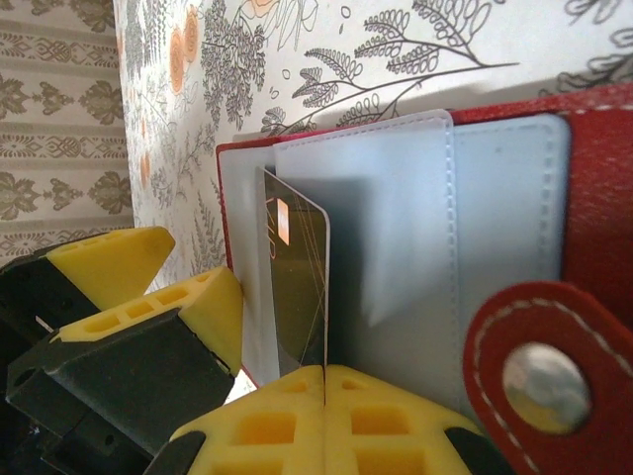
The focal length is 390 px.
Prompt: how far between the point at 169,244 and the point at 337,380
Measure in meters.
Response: 0.183 meters

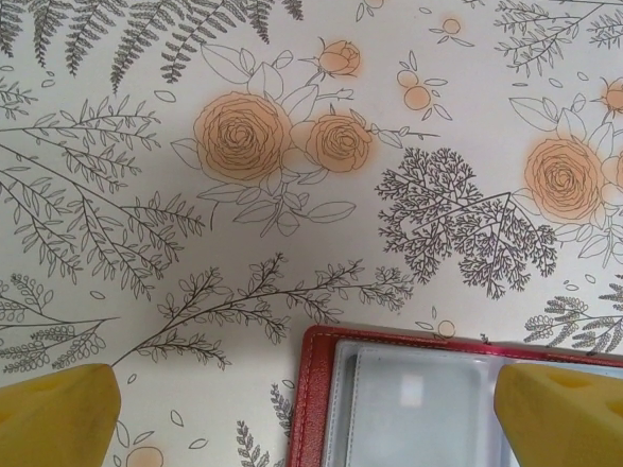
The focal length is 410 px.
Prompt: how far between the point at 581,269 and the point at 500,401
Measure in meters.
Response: 0.123 meters

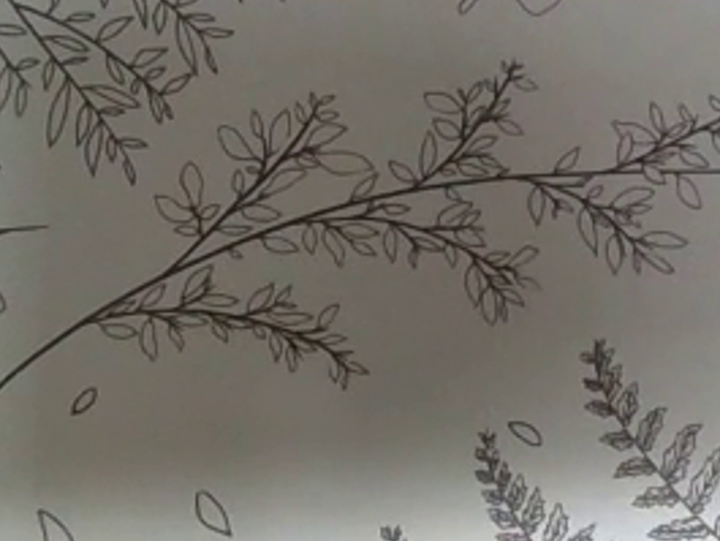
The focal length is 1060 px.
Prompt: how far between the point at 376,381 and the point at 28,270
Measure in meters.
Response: 0.047 meters

